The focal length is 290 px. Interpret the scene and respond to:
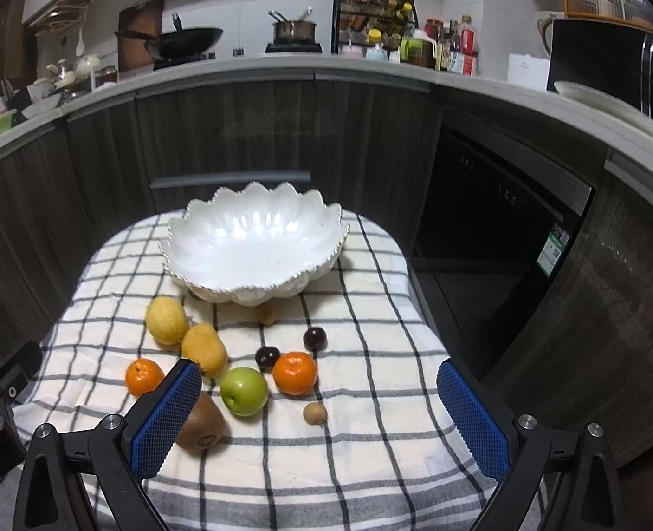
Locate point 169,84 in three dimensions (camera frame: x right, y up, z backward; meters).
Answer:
(-0.486, 0.575, -0.666)

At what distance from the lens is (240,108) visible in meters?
0.758

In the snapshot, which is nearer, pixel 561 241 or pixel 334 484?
pixel 334 484

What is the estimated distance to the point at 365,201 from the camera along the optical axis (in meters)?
0.986

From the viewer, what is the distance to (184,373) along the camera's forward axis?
9.1cm

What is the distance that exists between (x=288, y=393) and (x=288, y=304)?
0.141 metres

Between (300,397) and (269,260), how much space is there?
9.09 inches

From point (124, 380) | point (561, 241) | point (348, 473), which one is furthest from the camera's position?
point (561, 241)

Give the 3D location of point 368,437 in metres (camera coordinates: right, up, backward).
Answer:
(0.042, -0.169, -0.244)

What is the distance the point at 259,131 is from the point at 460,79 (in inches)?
23.98

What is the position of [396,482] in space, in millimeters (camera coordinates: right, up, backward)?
(67, -200, -204)

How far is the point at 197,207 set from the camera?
0.469m

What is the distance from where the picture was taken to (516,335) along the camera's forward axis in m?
0.483

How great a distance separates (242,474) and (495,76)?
1.192 meters

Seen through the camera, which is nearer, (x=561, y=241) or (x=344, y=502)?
(x=344, y=502)

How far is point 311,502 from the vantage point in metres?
0.188

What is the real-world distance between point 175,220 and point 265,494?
412 millimetres

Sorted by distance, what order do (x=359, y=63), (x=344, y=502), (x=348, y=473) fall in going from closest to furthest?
(x=344, y=502) → (x=348, y=473) → (x=359, y=63)

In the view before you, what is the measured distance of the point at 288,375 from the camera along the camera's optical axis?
0.873 ft

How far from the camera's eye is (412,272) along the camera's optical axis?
3.600ft

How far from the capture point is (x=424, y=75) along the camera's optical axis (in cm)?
69.3

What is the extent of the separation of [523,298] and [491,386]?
22.6 cm

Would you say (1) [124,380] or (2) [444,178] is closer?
(1) [124,380]
